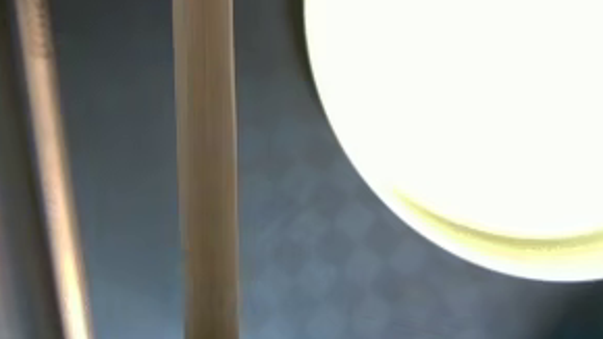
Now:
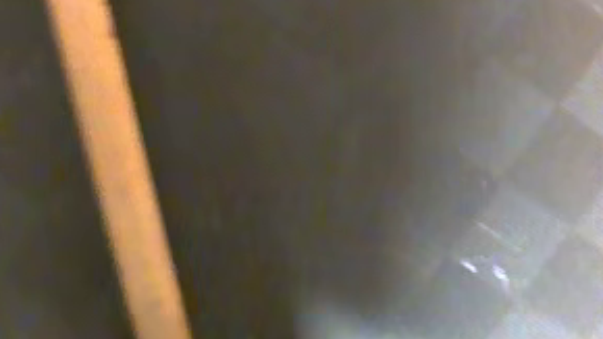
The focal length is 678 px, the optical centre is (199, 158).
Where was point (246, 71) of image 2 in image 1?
[131, 79]
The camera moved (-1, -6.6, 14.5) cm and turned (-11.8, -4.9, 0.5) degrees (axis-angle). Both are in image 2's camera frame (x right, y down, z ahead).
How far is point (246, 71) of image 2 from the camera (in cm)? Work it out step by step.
In image 1: (131, 79)
Lens distortion: small
With the camera's turn undone = (131, 79) rotated by (11.8, 4.9, -0.5) degrees = (186, -67)
Shift in y = -67 - 71 = -138 px
Pixels from centre = -67 - 158 = -225 px
Depth = (focal length × move down - pixels from centre × move ahead) / shift = (678 × (-6.6) - (-225) × 14.5) / (-138) = (-4474.8 - (-3262.5)) / (-138) = -1212.3 / (-138) = 8.8 cm
